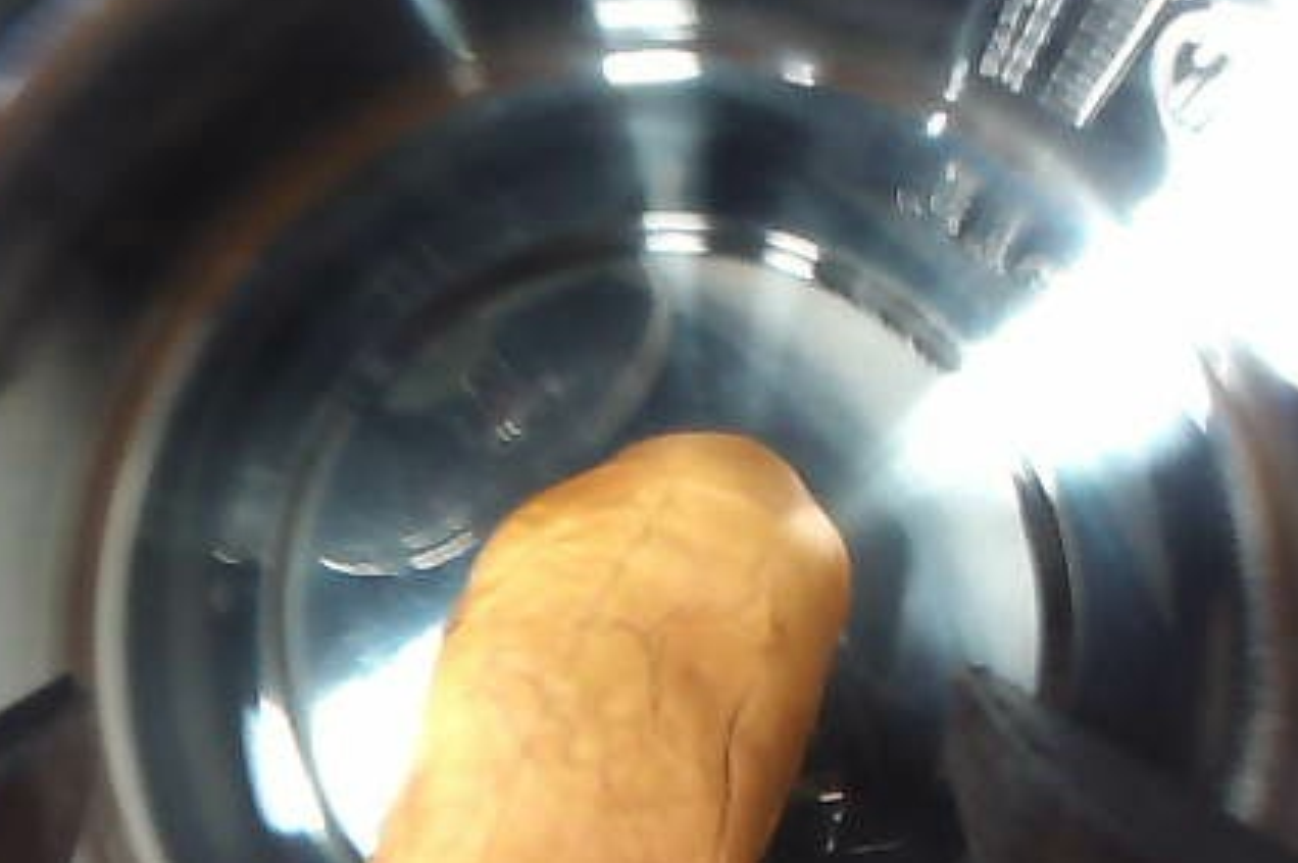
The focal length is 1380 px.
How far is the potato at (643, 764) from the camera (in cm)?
17.4
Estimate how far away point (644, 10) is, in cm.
21.4
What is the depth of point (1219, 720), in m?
0.202
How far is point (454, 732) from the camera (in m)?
0.175
